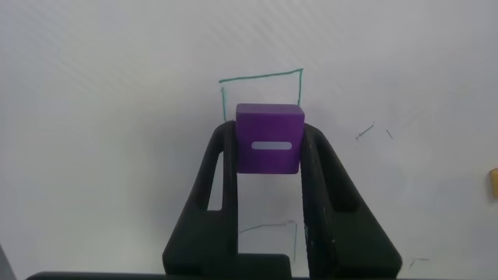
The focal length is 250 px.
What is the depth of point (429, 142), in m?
0.169
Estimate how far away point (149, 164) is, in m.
0.159
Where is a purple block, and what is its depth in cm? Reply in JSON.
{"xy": [268, 123], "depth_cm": 10.8}
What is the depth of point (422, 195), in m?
0.190
